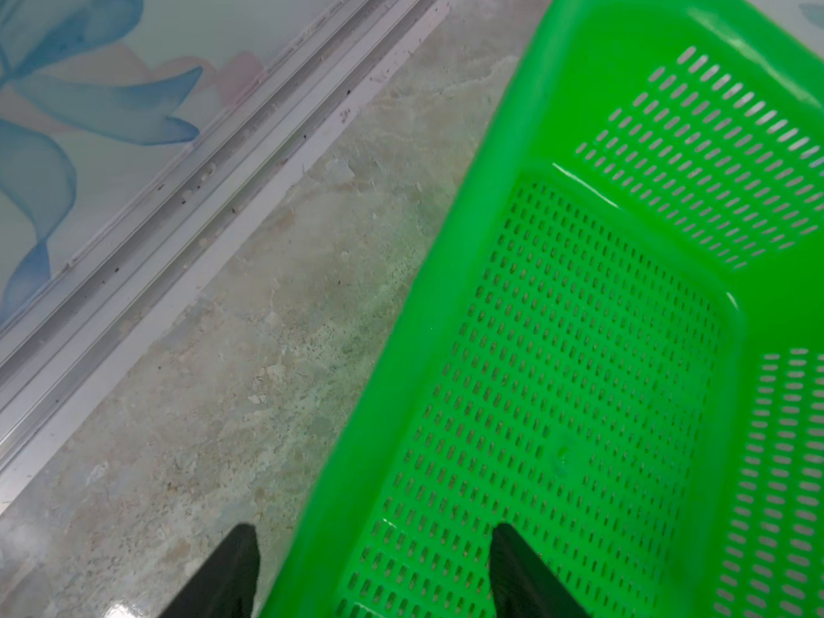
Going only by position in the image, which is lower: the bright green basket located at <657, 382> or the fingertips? In the image, the fingertips appear lower than the bright green basket located at <657, 382>.
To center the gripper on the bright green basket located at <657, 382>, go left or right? Relative to the gripper, the bright green basket located at <657, 382> is on the right.
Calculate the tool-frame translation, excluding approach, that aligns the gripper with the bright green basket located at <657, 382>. The in-plane displacement from the gripper axis to the bright green basket located at <657, 382> amounts to 17.1cm to the right and 5.1cm down.
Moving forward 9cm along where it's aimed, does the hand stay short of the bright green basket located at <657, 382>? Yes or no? yes
